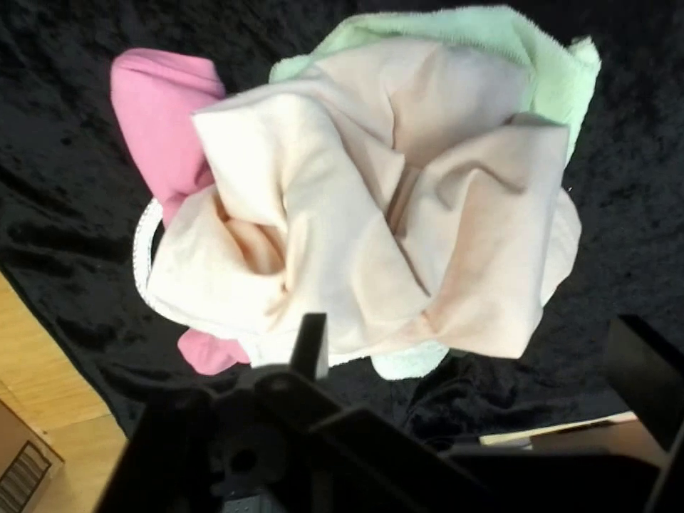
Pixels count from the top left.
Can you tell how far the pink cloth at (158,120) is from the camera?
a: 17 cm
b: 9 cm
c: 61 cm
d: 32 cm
d
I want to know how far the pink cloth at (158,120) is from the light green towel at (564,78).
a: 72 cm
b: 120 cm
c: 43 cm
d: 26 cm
d
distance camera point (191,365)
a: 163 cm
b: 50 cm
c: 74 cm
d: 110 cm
b
